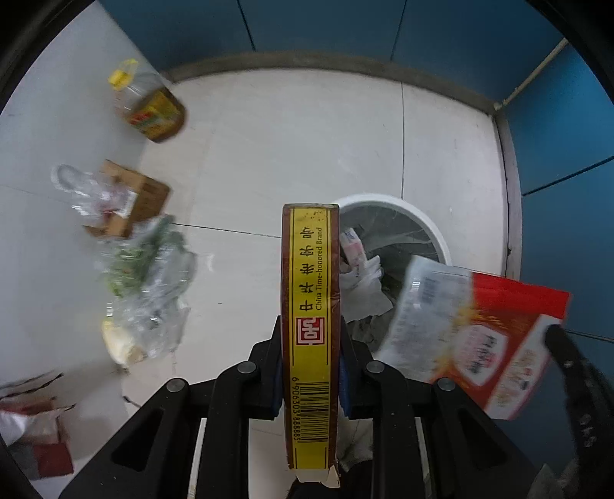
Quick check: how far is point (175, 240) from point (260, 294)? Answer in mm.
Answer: approximately 288 mm
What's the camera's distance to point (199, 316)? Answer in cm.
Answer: approximately 59.6 cm
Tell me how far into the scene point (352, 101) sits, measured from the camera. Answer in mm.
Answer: approximately 587 mm
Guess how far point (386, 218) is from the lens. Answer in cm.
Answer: approximately 35.5 cm
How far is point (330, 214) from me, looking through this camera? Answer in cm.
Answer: approximately 9.4 cm
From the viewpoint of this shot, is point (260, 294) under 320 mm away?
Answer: no
